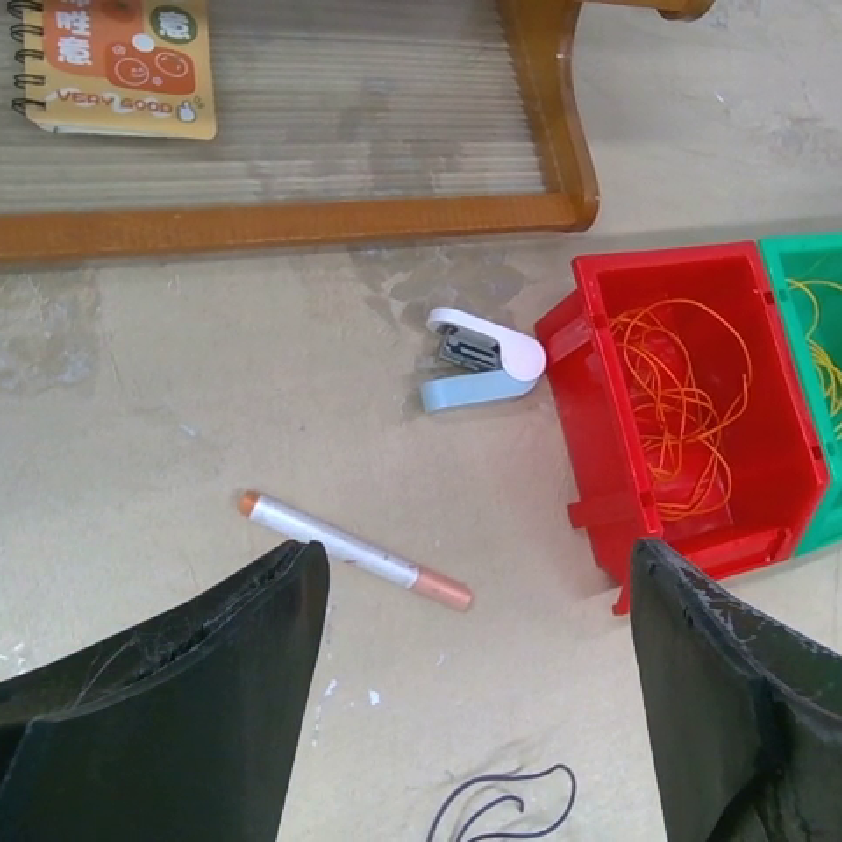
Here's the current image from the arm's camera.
Question: Left or right of the gripper: the spiral notebook at pixel <111, 60>?
Answer: Left.

Question: If we only count the gripper's forward direction, how far is the spiral notebook at pixel <111, 60> from the fingertips?
Answer: 28.6 cm.

Question: Is the white stapler at pixel <479, 356> beyond where the jaws end up after a 10 cm advance along their pointing direction?
Answer: Yes.

